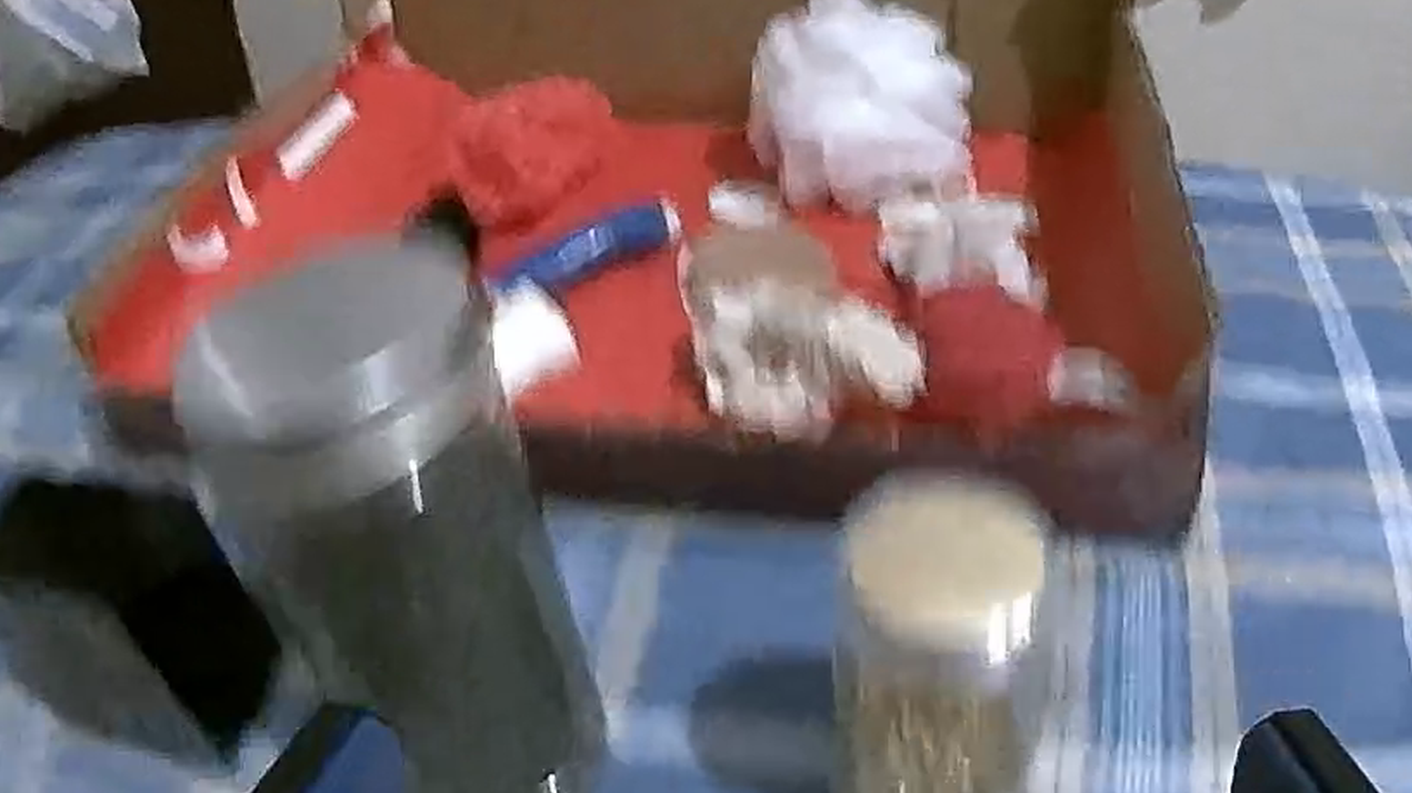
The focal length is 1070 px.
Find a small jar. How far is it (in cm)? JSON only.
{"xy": [937, 666], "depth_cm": 18.1}
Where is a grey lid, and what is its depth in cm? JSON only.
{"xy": [336, 349], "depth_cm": 15.8}
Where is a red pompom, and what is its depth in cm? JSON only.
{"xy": [517, 156], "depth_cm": 40.6}
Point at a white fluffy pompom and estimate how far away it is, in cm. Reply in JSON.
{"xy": [863, 87], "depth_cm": 40.7}
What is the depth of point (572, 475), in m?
0.293
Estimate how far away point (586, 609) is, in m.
0.277
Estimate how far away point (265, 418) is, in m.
0.147
